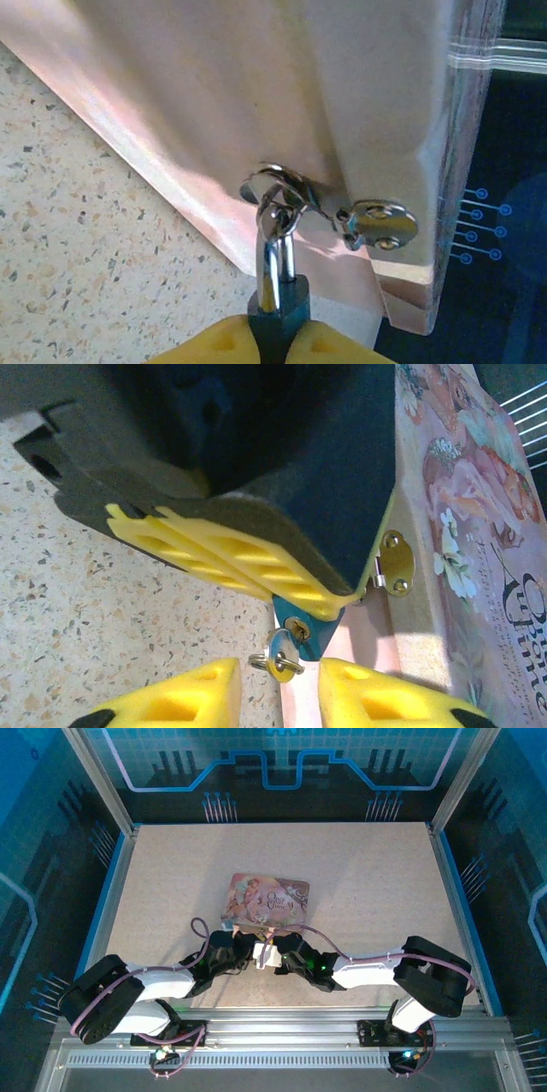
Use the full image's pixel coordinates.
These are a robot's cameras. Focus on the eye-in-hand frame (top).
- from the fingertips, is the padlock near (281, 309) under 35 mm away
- yes
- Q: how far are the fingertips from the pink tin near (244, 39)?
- 62 mm
